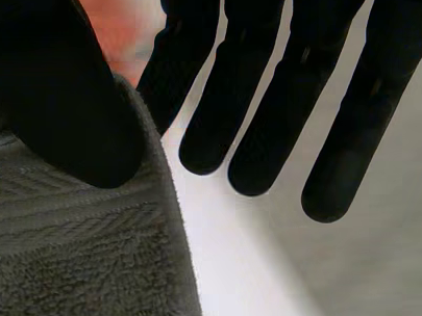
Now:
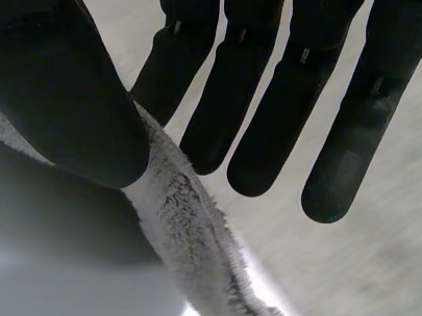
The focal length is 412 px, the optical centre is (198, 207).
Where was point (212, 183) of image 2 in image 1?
out of view
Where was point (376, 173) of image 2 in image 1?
out of view
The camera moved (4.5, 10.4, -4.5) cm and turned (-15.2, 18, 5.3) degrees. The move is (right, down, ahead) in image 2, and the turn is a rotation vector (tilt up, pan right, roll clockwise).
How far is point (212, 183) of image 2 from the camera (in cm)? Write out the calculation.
Same point in image 1: out of view, so can't triangulate
Depth ~ 61.2 cm
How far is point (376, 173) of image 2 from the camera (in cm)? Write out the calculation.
Same point in image 1: out of view, so can't triangulate
Depth ~ 53.0 cm
